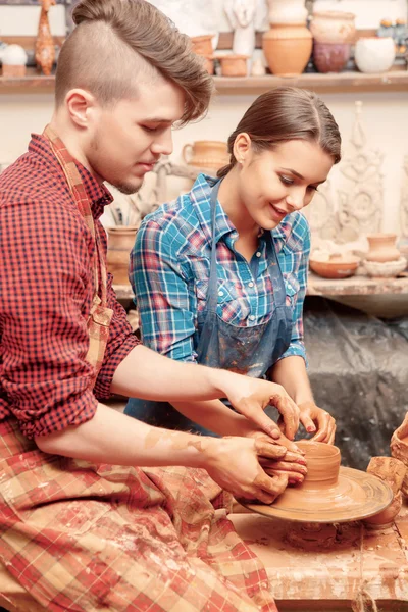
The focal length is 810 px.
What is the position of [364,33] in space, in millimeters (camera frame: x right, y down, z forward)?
(1238, -2102, 6223)

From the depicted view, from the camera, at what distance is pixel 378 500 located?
2402 mm

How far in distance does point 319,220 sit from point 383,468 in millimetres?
3626

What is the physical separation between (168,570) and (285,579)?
1.52ft

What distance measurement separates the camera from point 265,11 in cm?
620

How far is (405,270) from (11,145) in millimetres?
3197

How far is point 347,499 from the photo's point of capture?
2.41 meters

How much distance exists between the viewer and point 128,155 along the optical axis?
220 cm

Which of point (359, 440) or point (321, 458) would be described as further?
point (359, 440)

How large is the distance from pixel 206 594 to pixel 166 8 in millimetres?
5011

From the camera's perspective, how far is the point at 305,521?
2256 mm

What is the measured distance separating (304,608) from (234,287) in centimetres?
120

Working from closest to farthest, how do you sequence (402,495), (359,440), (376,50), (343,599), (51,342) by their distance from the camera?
1. (51,342)
2. (343,599)
3. (402,495)
4. (359,440)
5. (376,50)

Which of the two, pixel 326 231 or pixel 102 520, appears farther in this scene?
pixel 326 231

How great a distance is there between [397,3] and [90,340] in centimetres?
495

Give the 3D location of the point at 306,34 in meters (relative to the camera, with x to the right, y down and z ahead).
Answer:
(0.75, -1.99, 5.92)

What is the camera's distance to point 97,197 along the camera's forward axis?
225 cm

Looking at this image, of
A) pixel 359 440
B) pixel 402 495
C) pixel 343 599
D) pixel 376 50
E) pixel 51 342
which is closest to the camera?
pixel 51 342

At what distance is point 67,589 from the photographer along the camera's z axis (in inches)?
77.0

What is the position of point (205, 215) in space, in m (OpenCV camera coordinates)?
(0.01, -0.34, 3.04)

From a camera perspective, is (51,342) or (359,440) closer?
(51,342)

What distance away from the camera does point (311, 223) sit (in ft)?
19.9

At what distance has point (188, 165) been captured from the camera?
6.15 meters
